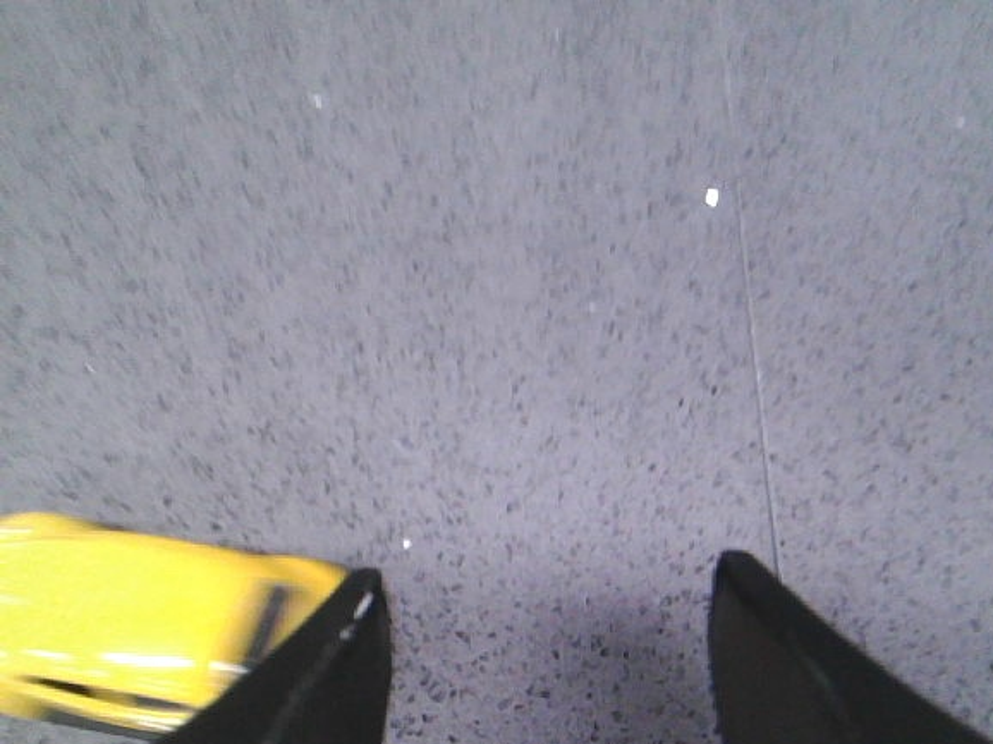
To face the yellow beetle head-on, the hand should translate 0.101 m left and 0.051 m down.
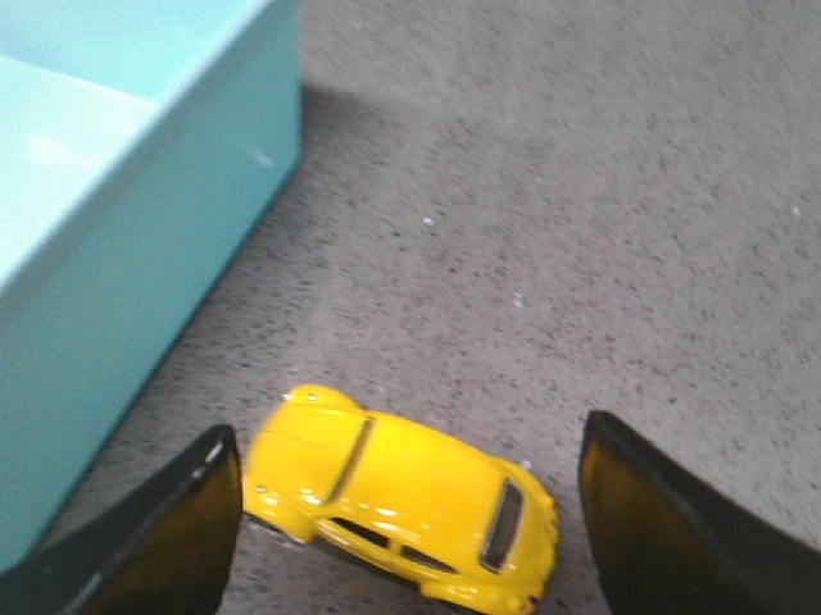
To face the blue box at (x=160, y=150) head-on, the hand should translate 0.074 m left and 0.045 m up.
